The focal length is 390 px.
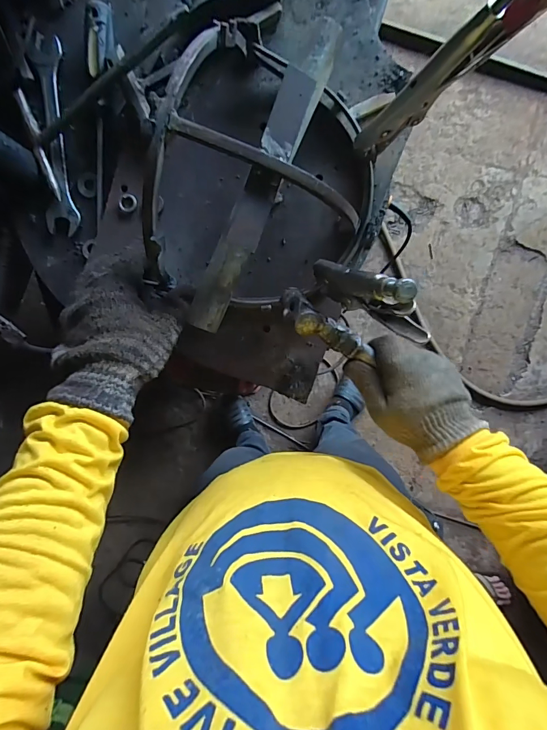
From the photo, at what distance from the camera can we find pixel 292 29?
38.8 cm

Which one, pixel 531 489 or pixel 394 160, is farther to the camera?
pixel 394 160

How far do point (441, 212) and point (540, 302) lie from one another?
1.375 ft

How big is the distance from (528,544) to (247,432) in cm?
90.7

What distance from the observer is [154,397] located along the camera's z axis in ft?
4.013

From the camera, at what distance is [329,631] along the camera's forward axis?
19.9cm

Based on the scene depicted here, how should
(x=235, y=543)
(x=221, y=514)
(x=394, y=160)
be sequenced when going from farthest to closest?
(x=394, y=160) > (x=221, y=514) > (x=235, y=543)

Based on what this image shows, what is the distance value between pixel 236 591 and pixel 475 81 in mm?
1458

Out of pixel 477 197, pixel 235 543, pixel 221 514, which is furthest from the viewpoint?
pixel 477 197

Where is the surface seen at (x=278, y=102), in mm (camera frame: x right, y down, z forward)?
(4, -205, 302)

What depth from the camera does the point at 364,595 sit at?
22.4 centimetres

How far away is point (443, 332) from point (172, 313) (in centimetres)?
106.7

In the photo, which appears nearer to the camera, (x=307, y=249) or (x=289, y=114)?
(x=289, y=114)

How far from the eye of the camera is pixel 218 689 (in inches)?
6.59

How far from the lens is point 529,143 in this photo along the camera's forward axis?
1.155m

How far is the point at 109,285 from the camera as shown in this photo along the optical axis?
1.142ft

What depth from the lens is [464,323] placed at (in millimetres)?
1215

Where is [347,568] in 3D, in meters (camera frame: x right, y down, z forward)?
(0.046, 0.126, 0.240)

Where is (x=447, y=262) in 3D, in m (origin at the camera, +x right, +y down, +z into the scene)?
(0.540, -0.317, 1.200)

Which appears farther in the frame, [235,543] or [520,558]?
[520,558]

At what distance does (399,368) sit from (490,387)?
3.369 ft

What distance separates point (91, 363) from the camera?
1.068 ft

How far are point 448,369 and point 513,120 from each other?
46.56 inches
